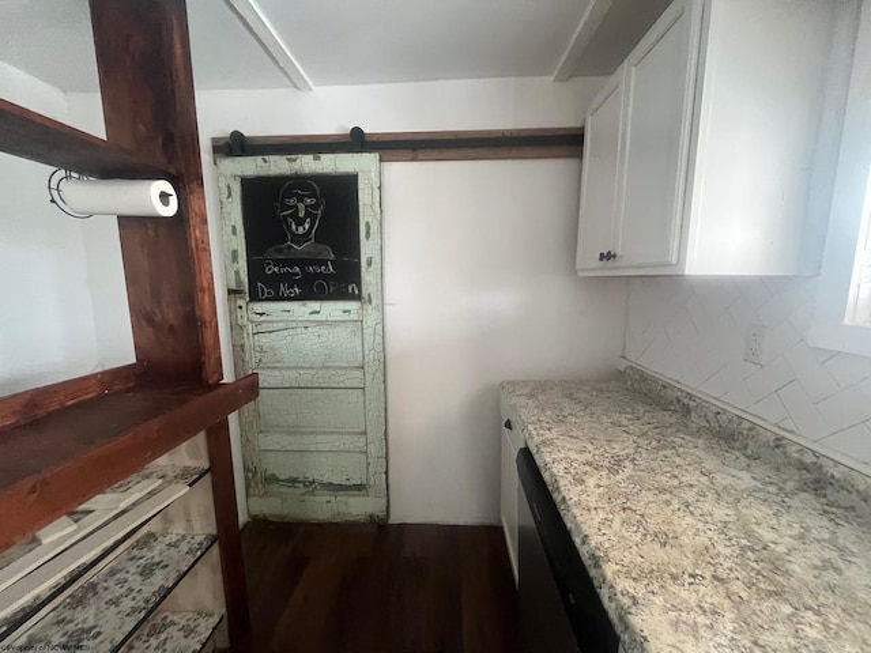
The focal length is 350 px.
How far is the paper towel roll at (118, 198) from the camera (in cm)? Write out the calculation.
Edges: (60, 197), (177, 197)
Actual size ≈ 30.7 cm
Size in the image = 177 − 60 = 117 px
Depth = focal length × actual size / size in the image = 350 × 30.7 / 117 = 91.8 cm
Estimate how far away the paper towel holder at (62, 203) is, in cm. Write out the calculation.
Edges: (70, 170), (70, 217)
Actual size ≈ 13.1 cm
Size in the image = 217 − 170 = 47 px
Depth = focal length × actual size / size in the image = 350 × 13.1 / 47 = 97.6 cm
